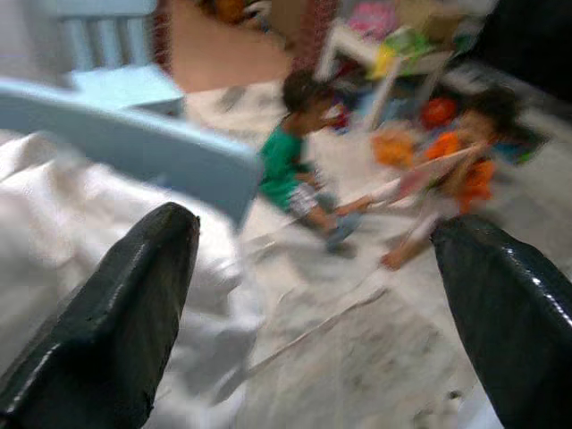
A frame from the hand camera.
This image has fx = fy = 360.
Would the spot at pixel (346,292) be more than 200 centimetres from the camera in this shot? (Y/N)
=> N
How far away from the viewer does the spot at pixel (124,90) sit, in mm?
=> Depth: 1065 millimetres.
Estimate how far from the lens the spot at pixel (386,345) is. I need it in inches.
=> That's 36.9 inches.
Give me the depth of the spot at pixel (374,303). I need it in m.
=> Estimated at 1.023 metres.
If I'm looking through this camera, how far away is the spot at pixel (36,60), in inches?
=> 41.8 inches.
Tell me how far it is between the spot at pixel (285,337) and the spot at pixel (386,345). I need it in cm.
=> Straight line: 27.0 centimetres.
